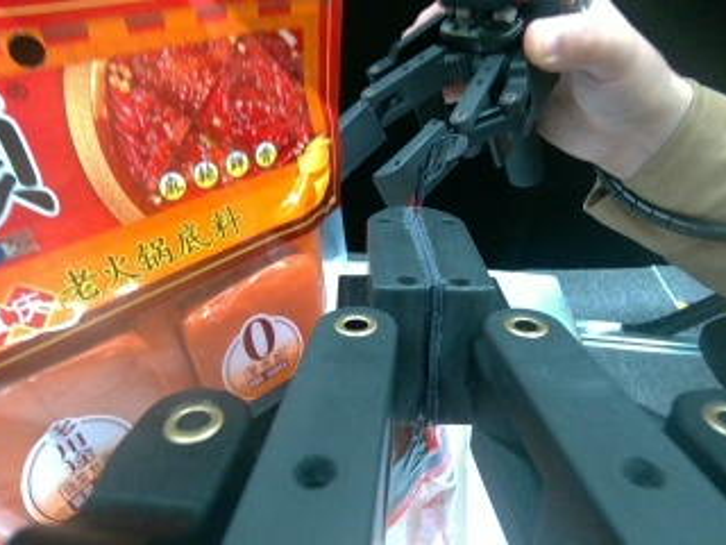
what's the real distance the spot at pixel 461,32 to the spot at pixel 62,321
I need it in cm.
22.1 cm
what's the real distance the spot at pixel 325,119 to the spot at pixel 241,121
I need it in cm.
3.5 cm
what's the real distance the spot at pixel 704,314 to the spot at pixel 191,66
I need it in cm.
143.4 cm
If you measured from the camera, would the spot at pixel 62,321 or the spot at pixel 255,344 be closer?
the spot at pixel 62,321
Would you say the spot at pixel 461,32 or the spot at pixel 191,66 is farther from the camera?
the spot at pixel 461,32
